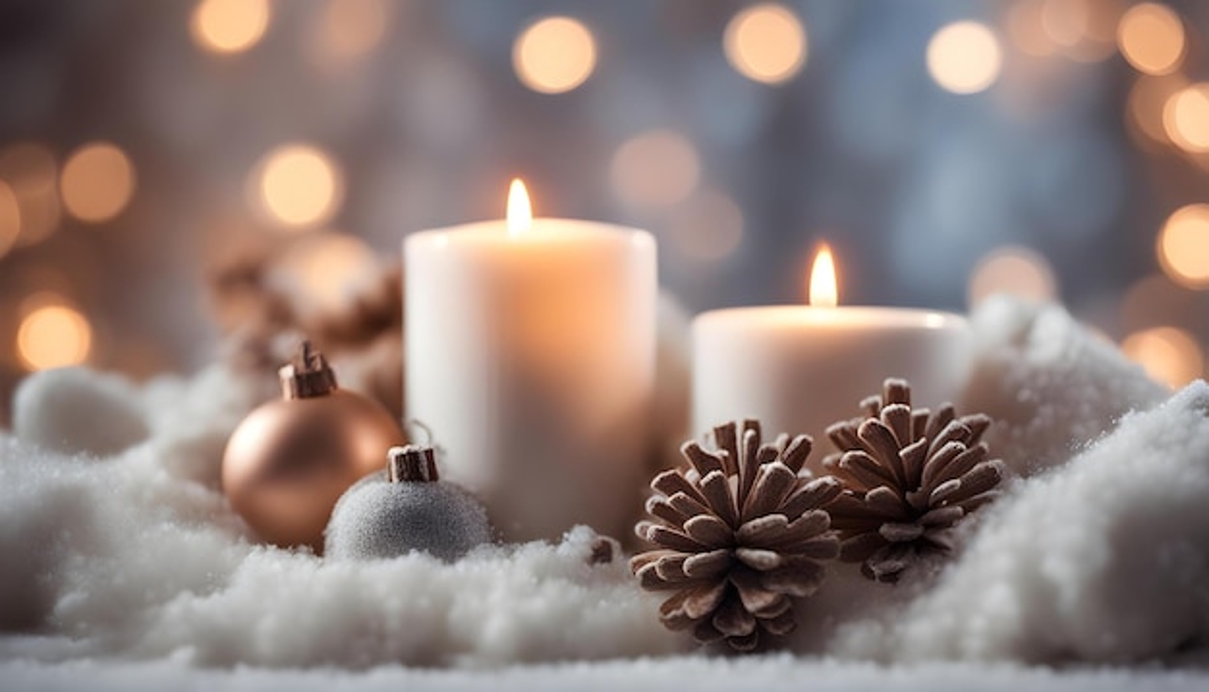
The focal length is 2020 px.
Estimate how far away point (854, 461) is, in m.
0.533
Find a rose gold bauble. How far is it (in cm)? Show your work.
Position in the image: (304, 453)
Edges: (252, 528), (346, 391)
Size in pixels = sqrt((346 - 252)^2 + (528 - 391)^2) = 166 px
True size ≈ 4.7 cm
Distance = focal length * true size / size in pixels = 2020 * 4.7 / 166 = 57.2 cm
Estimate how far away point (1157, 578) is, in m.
0.463
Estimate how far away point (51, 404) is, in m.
0.632
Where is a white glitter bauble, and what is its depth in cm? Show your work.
Position in the image: (406, 513)
Edges: (329, 522), (481, 507)
Size in pixels = sqrt((481 - 329)^2 + (522 - 507)^2) = 153 px
True size ≈ 4.1 cm
Distance = focal length * true size / size in pixels = 2020 * 4.1 / 153 = 54.1 cm
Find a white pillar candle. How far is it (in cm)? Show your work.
Position in the image: (535, 366)
Edges: (516, 184), (570, 524)
Size in pixels = sqrt((570 - 516)^2 + (524 - 184)^2) = 344 px
True size ≈ 9.9 cm
Distance = focal length * true size / size in pixels = 2020 * 9.9 / 344 = 58.1 cm
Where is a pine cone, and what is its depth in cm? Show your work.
Position in the image: (736, 538)
Edges: (698, 640), (783, 435)
Size in pixels = sqrt((783 - 698)^2 + (640 - 435)^2) = 222 px
True size ≈ 5.5 cm
Distance = focal length * true size / size in pixels = 2020 * 5.5 / 222 = 50.0 cm
